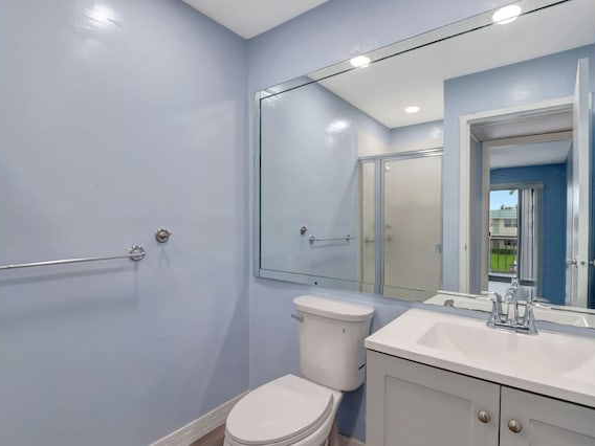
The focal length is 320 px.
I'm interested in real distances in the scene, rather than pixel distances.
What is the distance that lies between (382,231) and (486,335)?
681 mm

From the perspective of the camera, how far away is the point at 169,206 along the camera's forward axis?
1.65 metres

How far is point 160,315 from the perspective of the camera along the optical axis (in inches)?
64.2

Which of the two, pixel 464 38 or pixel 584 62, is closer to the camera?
pixel 584 62

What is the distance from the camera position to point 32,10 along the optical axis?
48.2 inches

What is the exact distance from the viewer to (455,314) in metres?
1.33

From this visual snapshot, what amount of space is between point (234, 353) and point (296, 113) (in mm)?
1562

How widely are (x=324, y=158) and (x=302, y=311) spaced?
936 mm

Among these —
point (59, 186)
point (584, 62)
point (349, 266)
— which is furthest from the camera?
point (349, 266)

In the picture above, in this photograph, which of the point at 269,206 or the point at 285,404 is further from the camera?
the point at 269,206

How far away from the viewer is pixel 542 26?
3.83 feet

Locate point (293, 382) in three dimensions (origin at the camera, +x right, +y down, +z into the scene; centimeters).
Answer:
(-2, 77, 152)

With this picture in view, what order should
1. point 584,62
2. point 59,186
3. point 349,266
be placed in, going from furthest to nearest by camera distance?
point 349,266 > point 59,186 > point 584,62

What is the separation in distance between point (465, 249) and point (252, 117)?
147 cm

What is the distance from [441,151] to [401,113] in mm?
281

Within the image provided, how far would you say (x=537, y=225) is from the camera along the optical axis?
3.97 feet

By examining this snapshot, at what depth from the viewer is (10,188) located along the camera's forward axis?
3.91ft

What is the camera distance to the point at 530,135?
1.21m

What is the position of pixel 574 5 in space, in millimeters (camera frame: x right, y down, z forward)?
(996, -781, 1101)

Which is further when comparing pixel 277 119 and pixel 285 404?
pixel 277 119

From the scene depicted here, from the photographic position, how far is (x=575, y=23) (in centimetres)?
112

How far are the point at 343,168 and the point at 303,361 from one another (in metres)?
1.10

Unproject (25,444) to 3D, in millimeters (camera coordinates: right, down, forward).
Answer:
(-1018, 831, 1220)
